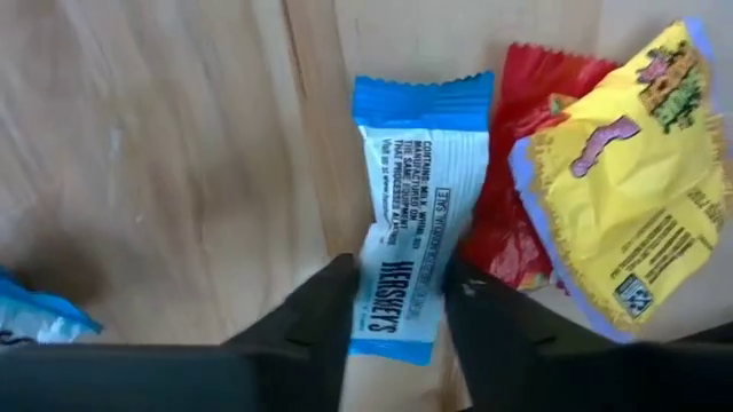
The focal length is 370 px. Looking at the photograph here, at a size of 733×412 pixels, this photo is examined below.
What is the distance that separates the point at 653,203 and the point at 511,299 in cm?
7.0

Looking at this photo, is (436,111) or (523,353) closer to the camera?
(523,353)

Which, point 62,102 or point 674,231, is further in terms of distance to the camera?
point 674,231

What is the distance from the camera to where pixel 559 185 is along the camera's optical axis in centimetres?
9.9

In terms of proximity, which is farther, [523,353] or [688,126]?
[688,126]

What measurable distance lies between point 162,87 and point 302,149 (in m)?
0.035

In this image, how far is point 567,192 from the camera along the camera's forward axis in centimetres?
10.0

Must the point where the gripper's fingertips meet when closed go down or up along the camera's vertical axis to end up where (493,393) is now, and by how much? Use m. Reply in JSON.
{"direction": "down", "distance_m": 0.018}

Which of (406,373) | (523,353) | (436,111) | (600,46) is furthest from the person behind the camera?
(406,373)

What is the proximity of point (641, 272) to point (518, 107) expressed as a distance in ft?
0.226

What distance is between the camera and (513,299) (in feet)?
0.252

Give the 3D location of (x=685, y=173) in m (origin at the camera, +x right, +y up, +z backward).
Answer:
(0.097, 0.011, -0.112)

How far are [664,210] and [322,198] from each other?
0.106 meters

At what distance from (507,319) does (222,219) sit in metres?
0.075

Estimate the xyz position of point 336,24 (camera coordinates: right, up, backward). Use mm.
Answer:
(-8, 44, -89)

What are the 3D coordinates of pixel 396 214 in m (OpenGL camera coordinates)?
(0.007, -0.001, -0.090)

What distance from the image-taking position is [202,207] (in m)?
0.097

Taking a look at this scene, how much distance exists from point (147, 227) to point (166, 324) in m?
0.031

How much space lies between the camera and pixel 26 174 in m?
0.085

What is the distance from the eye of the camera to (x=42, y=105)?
8.1 cm

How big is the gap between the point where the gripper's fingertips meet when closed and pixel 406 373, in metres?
0.052

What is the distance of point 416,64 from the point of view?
97 mm

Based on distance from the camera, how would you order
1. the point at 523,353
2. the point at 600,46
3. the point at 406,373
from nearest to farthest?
the point at 523,353, the point at 600,46, the point at 406,373

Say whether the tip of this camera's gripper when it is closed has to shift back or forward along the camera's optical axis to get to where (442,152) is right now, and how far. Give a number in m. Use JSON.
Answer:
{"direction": "back", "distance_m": 0.026}

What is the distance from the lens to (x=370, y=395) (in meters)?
0.139

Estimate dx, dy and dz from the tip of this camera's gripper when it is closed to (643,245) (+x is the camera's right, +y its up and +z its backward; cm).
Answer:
(7.6, 0.8, -0.5)

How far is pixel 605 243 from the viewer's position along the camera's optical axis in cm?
10.9
